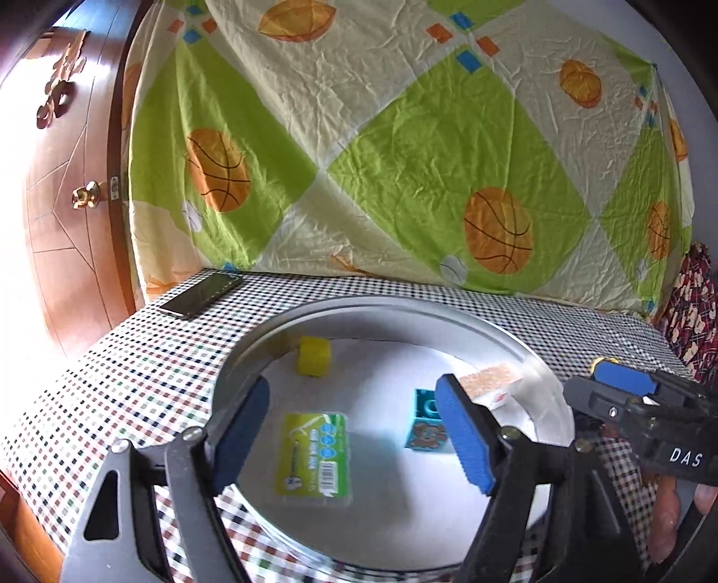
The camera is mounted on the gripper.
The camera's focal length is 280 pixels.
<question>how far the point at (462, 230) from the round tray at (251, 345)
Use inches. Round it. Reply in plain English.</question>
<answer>The vector from the point at (462, 230) to the round tray at (251, 345) has a length of 15 in.</answer>
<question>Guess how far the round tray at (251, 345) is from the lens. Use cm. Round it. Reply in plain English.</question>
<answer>The depth of the round tray at (251, 345) is 23 cm.</answer>
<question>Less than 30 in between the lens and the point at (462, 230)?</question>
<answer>Yes.</answer>
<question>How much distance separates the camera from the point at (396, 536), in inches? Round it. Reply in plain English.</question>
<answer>Seen from the camera, the point at (396, 536) lies at a depth of 5 in.</answer>
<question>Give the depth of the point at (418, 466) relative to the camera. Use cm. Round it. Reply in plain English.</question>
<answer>The point at (418, 466) appears at a camera distance of 18 cm.</answer>
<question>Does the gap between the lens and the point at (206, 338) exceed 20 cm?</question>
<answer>Yes.</answer>
